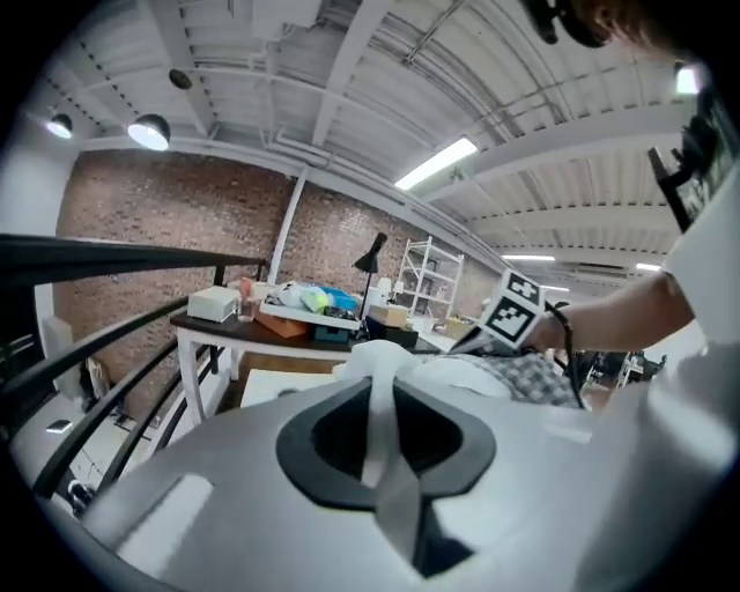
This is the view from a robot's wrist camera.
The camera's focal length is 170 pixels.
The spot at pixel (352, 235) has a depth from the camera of 288 cm.
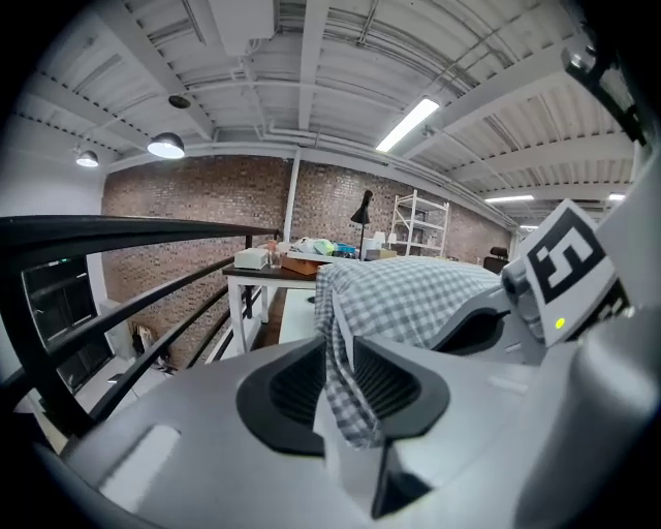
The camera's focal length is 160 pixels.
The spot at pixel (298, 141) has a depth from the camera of 226 cm.
